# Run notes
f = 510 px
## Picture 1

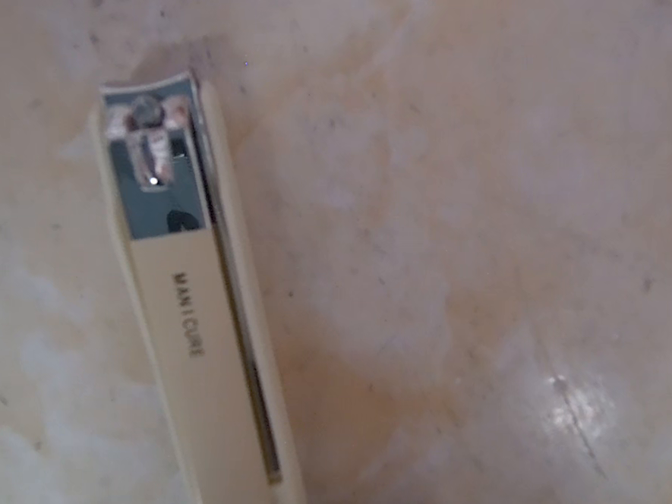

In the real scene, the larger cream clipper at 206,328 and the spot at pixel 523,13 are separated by 3.1 in, point to point.
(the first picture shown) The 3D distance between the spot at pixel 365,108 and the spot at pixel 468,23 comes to 1.0 in.
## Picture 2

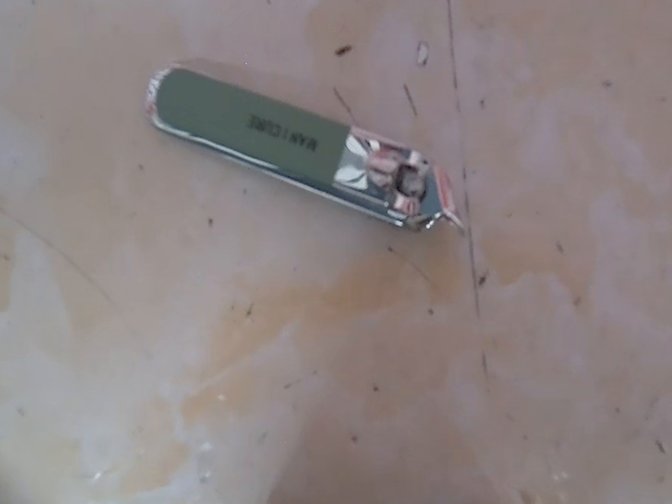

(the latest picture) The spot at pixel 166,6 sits 4.2 in from the camera.
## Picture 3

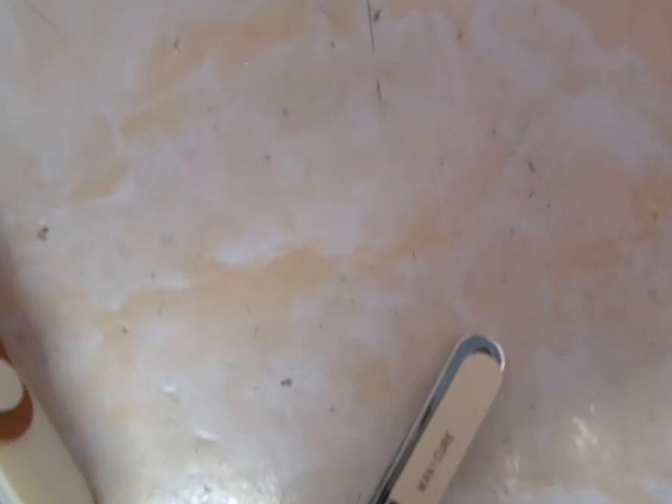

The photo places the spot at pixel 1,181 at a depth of 5.1 in.
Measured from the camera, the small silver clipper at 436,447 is 4.7 in away.
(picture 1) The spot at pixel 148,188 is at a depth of 3.5 in.
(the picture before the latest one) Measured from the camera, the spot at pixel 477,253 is 3.9 in away.
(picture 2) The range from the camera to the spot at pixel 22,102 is 4.2 in.
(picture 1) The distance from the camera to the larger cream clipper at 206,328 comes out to 3.7 in.
